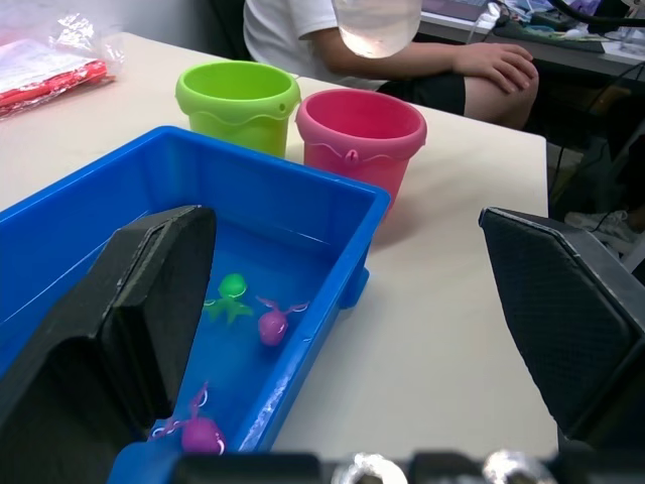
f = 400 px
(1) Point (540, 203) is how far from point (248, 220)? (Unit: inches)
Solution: About 12.7 in.
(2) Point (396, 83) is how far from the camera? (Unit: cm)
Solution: Around 84.9 cm.
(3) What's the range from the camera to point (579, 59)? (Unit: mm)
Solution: About 1017 mm from the camera.
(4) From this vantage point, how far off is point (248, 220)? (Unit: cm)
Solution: Depth: 33.4 cm.
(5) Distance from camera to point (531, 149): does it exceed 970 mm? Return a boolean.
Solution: False
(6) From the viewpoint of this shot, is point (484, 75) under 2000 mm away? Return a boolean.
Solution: True
